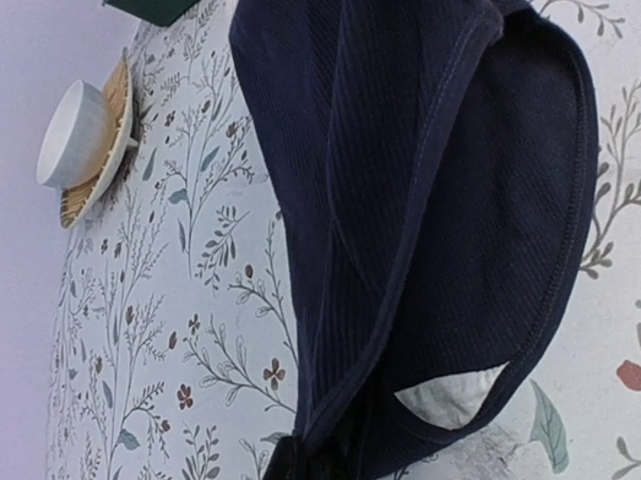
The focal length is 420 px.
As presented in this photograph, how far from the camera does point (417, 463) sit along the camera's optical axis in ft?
0.444

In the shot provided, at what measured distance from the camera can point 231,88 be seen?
0.930 feet

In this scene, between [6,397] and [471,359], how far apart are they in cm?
51.8

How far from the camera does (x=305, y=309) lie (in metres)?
0.181

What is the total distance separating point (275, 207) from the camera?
0.219m

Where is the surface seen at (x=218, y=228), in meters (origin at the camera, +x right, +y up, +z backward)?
(-0.062, 0.007, -0.248)

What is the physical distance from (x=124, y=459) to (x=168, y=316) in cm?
12.8

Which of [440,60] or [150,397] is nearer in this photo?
[440,60]

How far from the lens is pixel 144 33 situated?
49.6 centimetres

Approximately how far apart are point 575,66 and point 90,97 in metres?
0.395

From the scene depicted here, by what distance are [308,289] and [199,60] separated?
26.1 centimetres

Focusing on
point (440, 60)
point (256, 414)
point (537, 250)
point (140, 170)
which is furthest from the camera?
point (140, 170)

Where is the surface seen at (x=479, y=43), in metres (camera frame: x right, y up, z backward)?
(0.041, 0.050, -0.094)

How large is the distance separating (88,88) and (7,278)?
249mm

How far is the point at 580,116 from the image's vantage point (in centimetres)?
12.3

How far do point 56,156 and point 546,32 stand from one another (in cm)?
44.0

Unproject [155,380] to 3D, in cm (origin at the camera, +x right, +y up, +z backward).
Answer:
(-11.2, -9.6, -25.8)

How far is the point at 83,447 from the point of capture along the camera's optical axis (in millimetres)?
322

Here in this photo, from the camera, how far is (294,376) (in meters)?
0.183

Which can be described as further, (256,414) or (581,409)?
(256,414)

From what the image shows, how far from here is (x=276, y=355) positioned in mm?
193

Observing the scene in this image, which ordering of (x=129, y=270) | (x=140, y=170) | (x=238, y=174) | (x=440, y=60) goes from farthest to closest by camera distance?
(x=140, y=170)
(x=129, y=270)
(x=238, y=174)
(x=440, y=60)

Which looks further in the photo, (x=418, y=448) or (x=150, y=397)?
(x=150, y=397)
